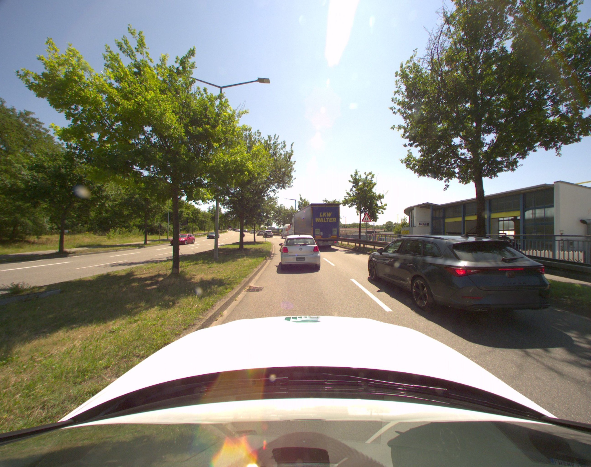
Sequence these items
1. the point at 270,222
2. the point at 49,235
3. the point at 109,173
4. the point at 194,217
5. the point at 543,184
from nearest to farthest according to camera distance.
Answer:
the point at 109,173
the point at 543,184
the point at 49,235
the point at 194,217
the point at 270,222

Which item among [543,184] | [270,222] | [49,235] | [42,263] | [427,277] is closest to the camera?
[427,277]

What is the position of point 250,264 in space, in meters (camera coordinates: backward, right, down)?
(-9.75, -2.19, 1.40)

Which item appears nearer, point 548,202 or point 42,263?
point 42,263

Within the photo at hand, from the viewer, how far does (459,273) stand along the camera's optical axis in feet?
11.6

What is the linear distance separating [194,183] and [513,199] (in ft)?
88.1

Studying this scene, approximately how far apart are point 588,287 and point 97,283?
12427mm

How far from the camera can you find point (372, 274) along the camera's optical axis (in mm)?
6983

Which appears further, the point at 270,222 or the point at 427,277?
the point at 270,222

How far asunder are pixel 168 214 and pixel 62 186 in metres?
20.7

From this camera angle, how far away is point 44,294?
203 inches

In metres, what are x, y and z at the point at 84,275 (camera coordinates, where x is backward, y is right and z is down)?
(-8.50, -8.25, 1.65)

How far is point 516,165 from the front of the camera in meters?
7.35

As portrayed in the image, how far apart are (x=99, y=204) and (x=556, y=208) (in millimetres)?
37756

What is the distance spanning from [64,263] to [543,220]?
1345 inches

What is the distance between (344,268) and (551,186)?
20608 mm

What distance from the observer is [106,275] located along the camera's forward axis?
24.9 ft

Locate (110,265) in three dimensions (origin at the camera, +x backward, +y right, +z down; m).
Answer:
(-11.16, -9.56, 1.68)

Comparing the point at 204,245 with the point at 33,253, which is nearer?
the point at 33,253

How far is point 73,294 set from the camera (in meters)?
5.29

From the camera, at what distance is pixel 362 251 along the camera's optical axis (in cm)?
1589

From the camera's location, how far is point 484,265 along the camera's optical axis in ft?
11.0

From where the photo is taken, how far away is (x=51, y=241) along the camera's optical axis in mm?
25330
